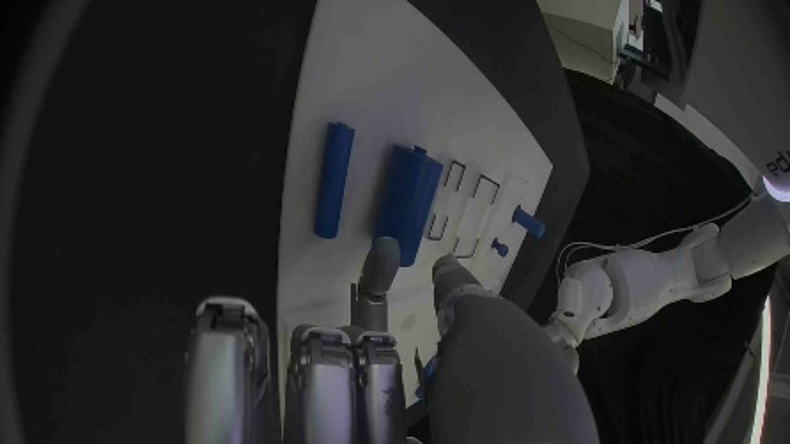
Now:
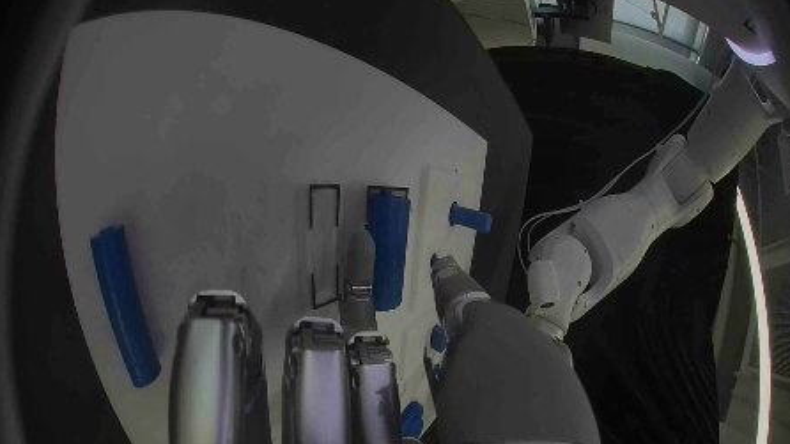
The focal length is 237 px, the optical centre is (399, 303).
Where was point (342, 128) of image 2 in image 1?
[472, 128]
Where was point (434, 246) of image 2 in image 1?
[497, 232]
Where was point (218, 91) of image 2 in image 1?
[418, 73]
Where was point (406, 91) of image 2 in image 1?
[511, 114]
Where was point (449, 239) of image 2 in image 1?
[508, 231]
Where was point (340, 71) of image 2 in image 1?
[480, 89]
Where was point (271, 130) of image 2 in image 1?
[438, 113]
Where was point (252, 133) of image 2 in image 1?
[428, 110]
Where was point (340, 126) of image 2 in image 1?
[471, 126]
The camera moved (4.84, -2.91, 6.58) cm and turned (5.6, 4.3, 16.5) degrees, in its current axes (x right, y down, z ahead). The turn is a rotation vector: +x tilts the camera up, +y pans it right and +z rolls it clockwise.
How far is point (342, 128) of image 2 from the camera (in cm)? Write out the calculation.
In image 1: (472, 128)
Lens distortion: too large to triangulate
Depth by eye ~ 12.5 cm
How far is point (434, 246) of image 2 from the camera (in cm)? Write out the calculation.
In image 1: (497, 232)
Lens distortion: too large to triangulate
Depth by eye ~ 23.4 cm
